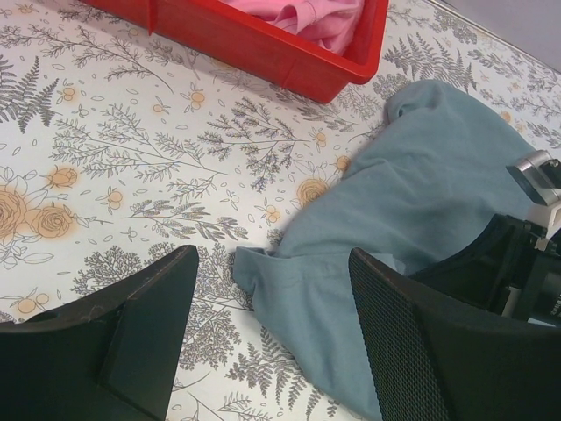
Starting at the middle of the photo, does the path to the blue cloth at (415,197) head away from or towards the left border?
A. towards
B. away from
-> B
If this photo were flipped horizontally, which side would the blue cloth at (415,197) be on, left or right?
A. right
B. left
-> B
